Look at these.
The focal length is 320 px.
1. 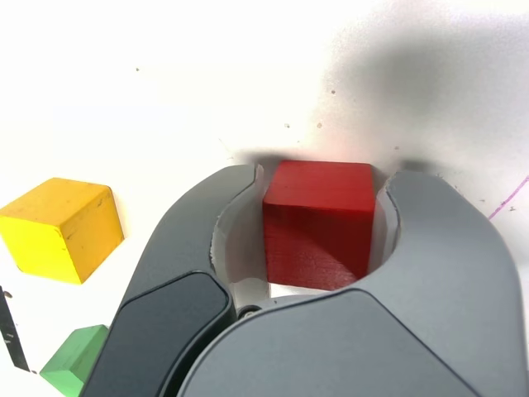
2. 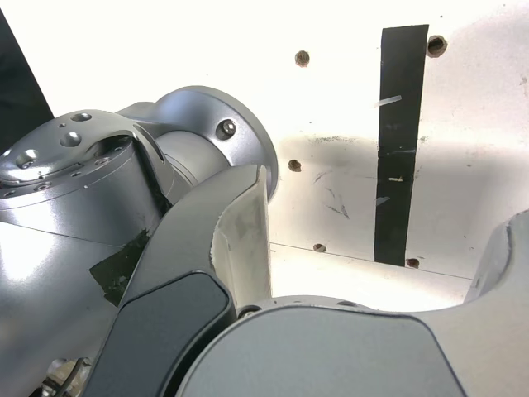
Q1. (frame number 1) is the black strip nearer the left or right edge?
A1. left

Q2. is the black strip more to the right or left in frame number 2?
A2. right

